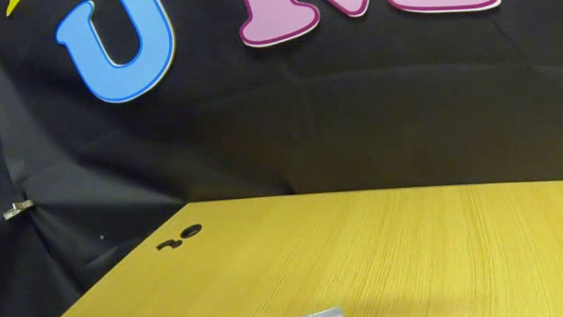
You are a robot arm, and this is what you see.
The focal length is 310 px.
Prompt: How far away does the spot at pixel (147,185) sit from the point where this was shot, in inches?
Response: Somewhere near 29.6in.

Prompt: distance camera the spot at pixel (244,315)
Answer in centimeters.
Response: Roughly 33.3cm from the viewpoint.

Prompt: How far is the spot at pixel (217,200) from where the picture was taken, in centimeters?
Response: It's about 73.6cm away.

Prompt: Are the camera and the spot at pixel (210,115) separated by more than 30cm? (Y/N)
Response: Y.

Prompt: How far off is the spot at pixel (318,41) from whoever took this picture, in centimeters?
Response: Roughly 41.3cm from the viewpoint.

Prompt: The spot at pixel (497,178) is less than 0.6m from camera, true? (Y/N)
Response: Y.

